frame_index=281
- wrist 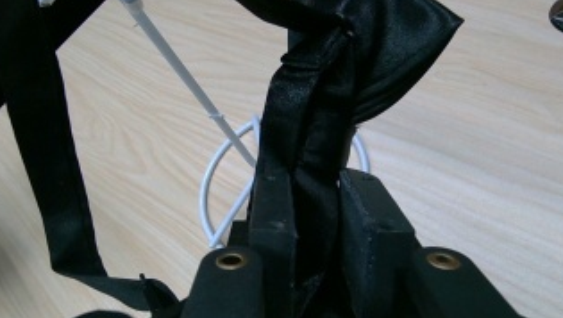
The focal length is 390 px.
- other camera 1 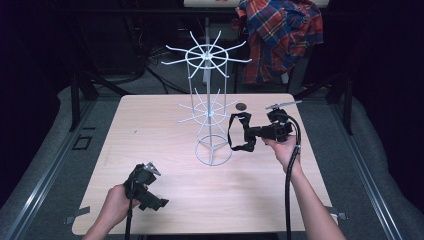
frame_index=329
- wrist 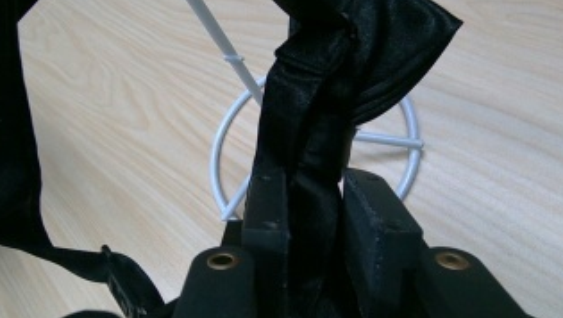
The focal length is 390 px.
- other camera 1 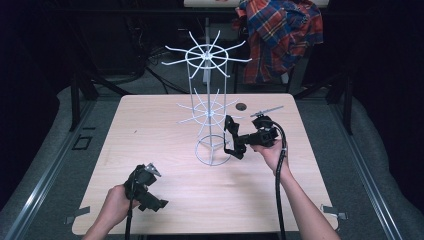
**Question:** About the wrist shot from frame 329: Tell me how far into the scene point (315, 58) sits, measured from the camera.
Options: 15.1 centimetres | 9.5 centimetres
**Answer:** 9.5 centimetres

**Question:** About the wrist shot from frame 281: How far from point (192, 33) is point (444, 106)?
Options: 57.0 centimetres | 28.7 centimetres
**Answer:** 28.7 centimetres

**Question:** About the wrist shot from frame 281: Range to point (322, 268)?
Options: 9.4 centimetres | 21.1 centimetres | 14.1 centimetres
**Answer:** 9.4 centimetres

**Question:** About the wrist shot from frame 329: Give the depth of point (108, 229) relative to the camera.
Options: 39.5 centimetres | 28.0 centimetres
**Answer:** 28.0 centimetres

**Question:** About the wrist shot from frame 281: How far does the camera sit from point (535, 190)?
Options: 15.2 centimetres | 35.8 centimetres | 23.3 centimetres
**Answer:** 23.3 centimetres

